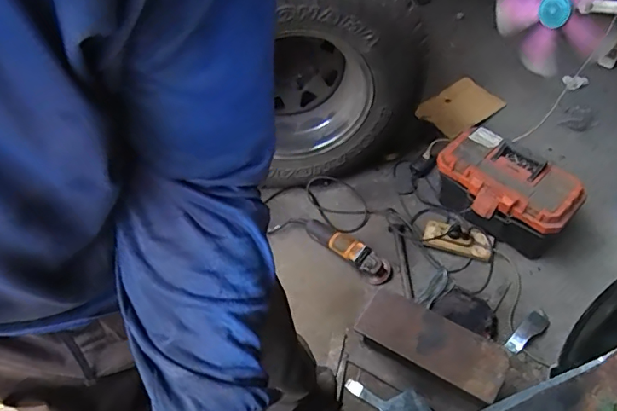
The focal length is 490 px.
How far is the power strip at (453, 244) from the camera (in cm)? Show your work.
Edge pixels: (423, 230), (492, 249)
Actual span: about 20.7 cm
Span in pixels = sqrt((492 - 423)^2 + (249 - 230)^2) = 72 px
Depth = focal length * actual span / span in pixels = 490 * 20.7 / 72 = 140.9 cm
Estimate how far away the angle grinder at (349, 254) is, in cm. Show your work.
Edge pixels: (309, 219), (389, 280)
Actual span: about 28.8 cm
Span in pixels = sqrt((389 - 309)^2 + (280 - 219)^2) = 101 px
Depth = focal length * actual span / span in pixels = 490 * 28.8 / 101 = 139.7 cm
